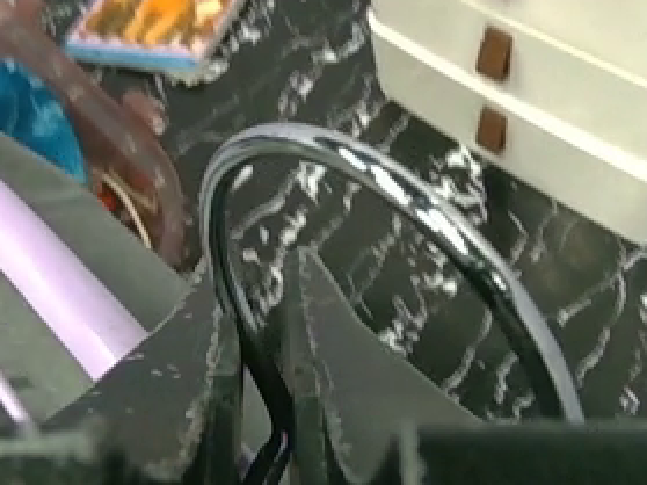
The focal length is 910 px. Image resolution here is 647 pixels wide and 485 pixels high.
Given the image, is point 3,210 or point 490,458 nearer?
point 490,458

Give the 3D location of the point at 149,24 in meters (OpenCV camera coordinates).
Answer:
(-0.165, -0.206, 0.839)

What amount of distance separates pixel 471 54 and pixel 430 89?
7.5 cm

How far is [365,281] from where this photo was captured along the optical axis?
66.5 cm

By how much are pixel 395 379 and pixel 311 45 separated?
2.416ft

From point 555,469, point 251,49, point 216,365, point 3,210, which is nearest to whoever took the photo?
point 555,469

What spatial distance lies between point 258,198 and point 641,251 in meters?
0.28

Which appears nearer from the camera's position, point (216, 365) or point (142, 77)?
point (216, 365)

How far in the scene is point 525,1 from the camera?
548 millimetres

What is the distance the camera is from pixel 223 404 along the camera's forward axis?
92mm

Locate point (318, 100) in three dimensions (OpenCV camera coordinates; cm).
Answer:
(-0.4, -12.1, 76.6)

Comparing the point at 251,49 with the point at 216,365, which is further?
the point at 251,49

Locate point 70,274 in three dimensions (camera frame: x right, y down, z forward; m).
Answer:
(-0.042, 0.005, 0.151)

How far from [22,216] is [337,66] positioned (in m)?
0.65

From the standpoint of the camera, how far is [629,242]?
650mm

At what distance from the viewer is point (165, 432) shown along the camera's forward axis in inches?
3.05

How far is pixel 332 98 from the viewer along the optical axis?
764 millimetres

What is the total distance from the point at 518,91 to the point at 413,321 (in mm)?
173

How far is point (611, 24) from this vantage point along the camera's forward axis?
512 mm

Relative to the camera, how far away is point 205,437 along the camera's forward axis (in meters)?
0.08

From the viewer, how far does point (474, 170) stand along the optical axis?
703mm

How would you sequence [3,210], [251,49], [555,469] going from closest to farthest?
1. [555,469]
2. [3,210]
3. [251,49]

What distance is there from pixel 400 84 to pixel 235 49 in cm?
17.3
